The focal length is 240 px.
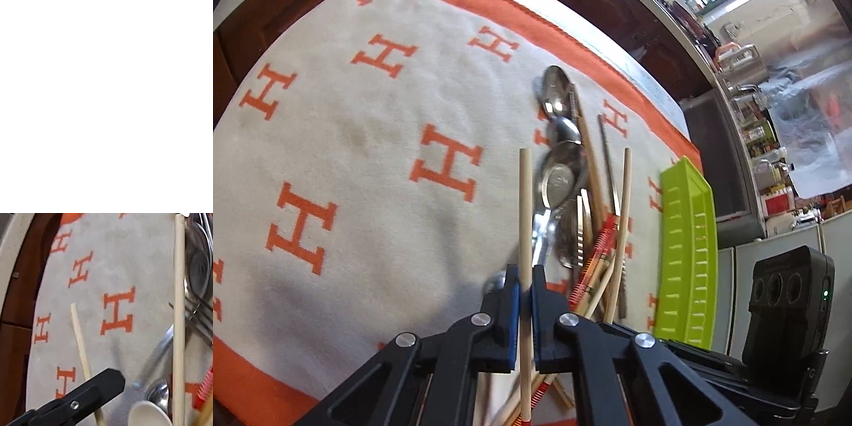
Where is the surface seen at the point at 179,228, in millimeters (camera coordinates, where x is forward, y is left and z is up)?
(133, -40, 57)

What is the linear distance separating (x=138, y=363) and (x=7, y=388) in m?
0.322

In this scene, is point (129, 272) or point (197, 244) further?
point (129, 272)

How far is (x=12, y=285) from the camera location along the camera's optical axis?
1.432 feet

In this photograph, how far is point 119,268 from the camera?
0.245m

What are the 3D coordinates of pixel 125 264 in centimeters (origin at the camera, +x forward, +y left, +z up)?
(23.9, -1.7, 5.7)

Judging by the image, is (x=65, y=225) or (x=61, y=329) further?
(x=65, y=225)

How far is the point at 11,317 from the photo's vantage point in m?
0.433

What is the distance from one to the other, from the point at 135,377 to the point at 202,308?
3.02 inches

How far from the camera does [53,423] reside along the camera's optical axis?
112 millimetres

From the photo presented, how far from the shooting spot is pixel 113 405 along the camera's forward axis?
0.652 feet

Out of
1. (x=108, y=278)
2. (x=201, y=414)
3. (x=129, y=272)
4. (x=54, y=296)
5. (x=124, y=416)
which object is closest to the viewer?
(x=201, y=414)

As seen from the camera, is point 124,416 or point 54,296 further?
point 54,296

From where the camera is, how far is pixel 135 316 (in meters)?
0.205

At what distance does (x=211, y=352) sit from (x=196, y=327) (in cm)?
2.1

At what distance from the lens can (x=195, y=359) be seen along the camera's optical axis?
14.9 cm

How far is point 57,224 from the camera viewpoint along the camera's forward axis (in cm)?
50.5

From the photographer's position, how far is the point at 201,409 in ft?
0.385

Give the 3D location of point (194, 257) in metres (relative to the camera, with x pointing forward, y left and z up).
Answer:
(0.159, -0.059, 0.047)

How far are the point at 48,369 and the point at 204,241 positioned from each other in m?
0.247

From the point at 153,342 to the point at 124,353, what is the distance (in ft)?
0.109

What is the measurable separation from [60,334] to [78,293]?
57 millimetres

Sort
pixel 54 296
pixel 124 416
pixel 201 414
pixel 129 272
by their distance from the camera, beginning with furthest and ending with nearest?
pixel 54 296, pixel 129 272, pixel 124 416, pixel 201 414
